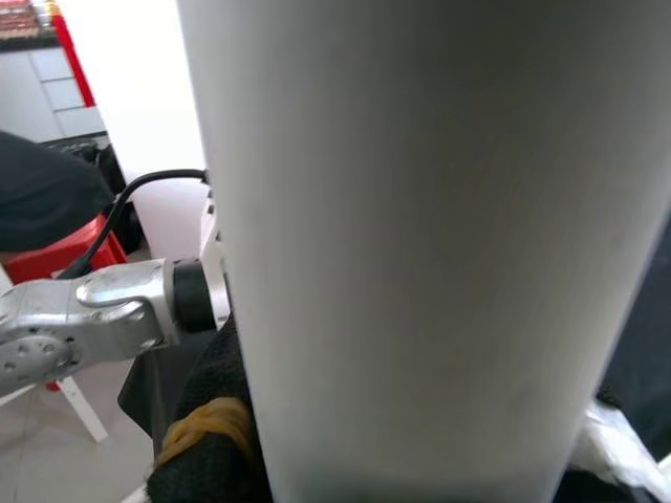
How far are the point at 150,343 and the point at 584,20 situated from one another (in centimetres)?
28.2

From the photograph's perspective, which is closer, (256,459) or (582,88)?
(582,88)

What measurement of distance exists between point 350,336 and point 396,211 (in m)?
0.018

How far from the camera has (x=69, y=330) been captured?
9.90 inches

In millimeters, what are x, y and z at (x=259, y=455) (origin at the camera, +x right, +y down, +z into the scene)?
(-13, 35, 71)

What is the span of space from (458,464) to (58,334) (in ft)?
0.866

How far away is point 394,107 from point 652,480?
0.073 meters

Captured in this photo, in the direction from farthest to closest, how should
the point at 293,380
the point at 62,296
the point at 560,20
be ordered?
the point at 62,296 → the point at 293,380 → the point at 560,20

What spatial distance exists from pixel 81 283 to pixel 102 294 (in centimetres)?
1.6

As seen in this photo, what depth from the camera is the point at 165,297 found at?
266 mm

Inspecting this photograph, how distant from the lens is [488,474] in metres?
0.064

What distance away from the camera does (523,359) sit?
0.055m

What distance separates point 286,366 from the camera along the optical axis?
0.197 feet

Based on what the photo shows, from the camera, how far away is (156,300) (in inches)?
10.41

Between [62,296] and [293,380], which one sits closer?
[293,380]

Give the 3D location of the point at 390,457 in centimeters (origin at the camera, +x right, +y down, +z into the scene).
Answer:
(0.8, 3.1, 6.2)

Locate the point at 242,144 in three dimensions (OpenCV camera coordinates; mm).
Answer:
(-12, -13, 52)

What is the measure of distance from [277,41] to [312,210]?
19 millimetres

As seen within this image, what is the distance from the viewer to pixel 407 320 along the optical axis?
5.3 centimetres

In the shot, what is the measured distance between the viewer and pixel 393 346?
0.178ft

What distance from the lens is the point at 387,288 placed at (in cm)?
5.2

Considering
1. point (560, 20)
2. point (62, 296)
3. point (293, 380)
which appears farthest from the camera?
point (62, 296)

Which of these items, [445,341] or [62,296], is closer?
[445,341]
